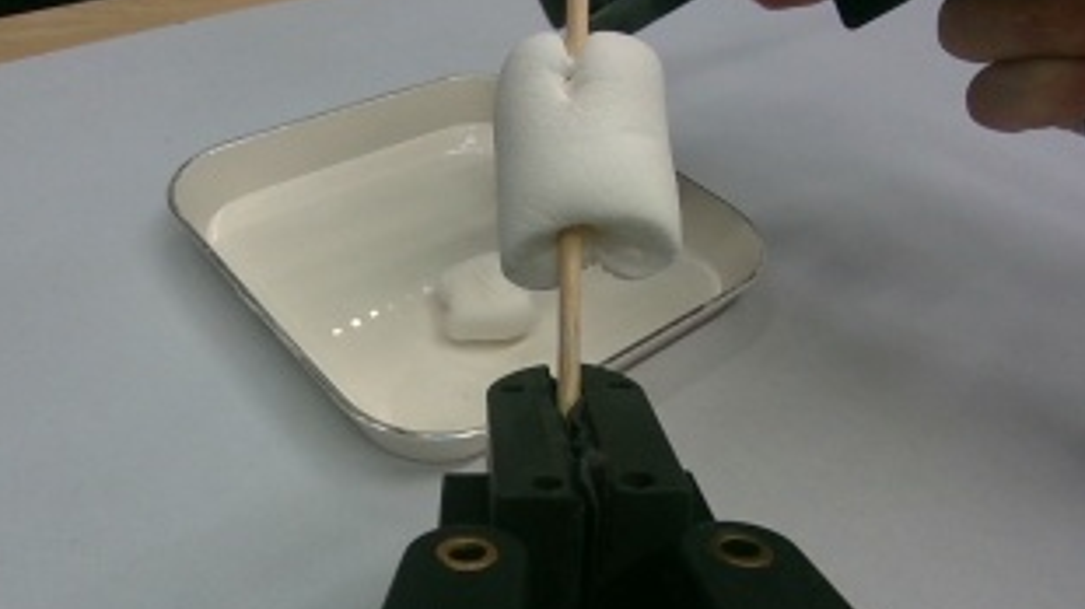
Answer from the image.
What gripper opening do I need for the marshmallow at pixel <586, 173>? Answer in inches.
1.1
